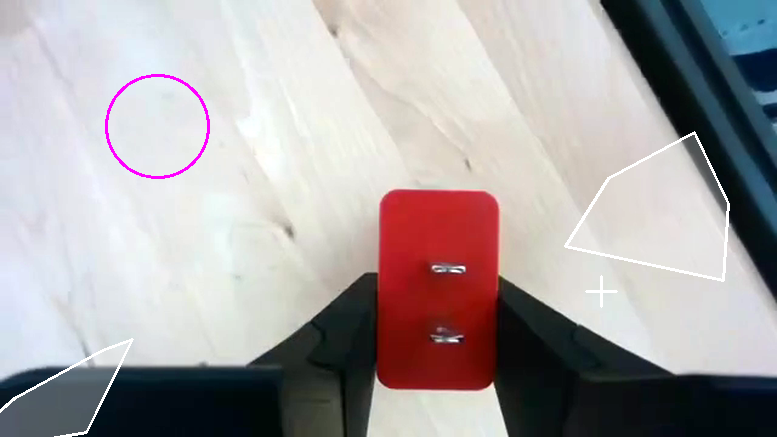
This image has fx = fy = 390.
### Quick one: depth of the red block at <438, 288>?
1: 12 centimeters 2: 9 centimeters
2

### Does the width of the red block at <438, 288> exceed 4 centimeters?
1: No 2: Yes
1

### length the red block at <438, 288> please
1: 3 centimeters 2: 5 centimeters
2

